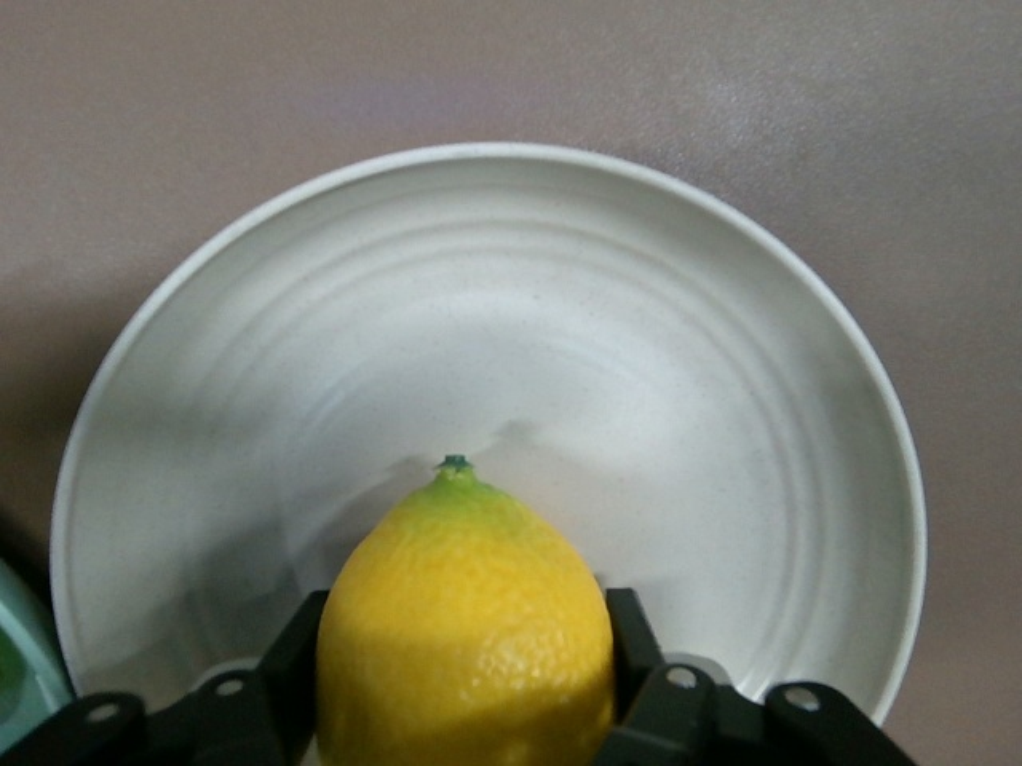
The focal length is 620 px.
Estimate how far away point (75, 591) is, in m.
0.141
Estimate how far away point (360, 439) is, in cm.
15.2
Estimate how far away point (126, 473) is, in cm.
14.0
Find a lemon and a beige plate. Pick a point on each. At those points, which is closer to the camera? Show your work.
Lemon: pixel (463, 639), depth ≈ 10.9 cm
Beige plate: pixel (671, 399), depth ≈ 15.4 cm
Comparison: 10.9 < 15.4
Closer to the camera: lemon
